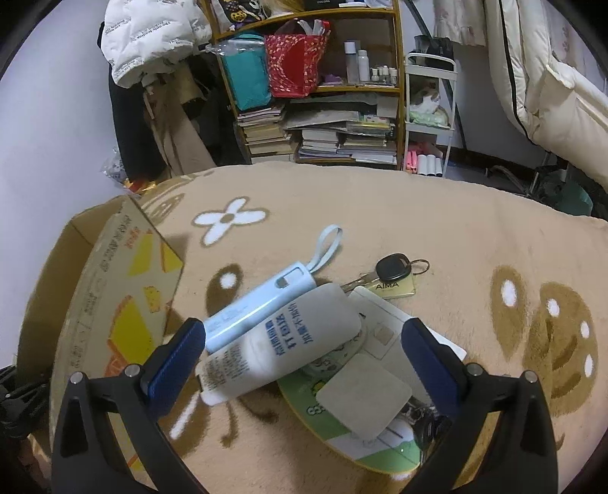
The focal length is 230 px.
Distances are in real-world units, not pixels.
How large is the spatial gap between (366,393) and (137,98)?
107.6cm

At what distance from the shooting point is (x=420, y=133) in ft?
2.878

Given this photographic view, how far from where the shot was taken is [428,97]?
2.148 ft

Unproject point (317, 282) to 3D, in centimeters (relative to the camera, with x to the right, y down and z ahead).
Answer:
(1.2, 2.8, 21.2)

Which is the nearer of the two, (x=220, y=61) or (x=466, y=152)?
(x=220, y=61)

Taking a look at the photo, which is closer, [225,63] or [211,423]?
[211,423]

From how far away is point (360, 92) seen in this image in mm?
729

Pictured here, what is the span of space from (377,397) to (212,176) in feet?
1.359

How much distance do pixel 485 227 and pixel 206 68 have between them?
1174 millimetres

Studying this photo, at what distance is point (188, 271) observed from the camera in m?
0.240

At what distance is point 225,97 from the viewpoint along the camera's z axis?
85.2cm

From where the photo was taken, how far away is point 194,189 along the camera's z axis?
0.372 meters

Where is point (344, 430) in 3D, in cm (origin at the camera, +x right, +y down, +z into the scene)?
(2.8, 12.2, 12.6)

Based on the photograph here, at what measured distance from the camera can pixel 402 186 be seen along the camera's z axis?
11.36 inches

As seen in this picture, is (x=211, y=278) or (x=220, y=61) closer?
(x=211, y=278)

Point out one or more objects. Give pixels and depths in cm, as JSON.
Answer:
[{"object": "grey-white squeeze tube", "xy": [281, 342], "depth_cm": 13.6}, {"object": "tan rug", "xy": [456, 236], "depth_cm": 22.1}]

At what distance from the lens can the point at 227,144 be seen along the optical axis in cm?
98.4

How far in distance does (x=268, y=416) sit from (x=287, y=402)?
0.019 meters
